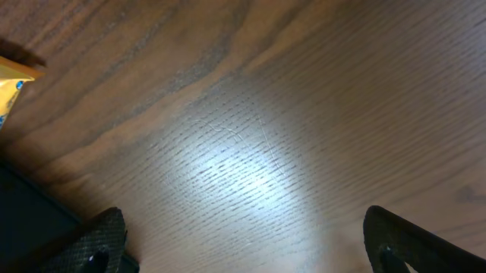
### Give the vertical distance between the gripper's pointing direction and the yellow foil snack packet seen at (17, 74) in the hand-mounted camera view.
4.5 centimetres up

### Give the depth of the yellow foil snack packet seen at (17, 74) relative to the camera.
Approx. 14.0 centimetres

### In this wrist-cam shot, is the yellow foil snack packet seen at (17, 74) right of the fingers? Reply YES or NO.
NO

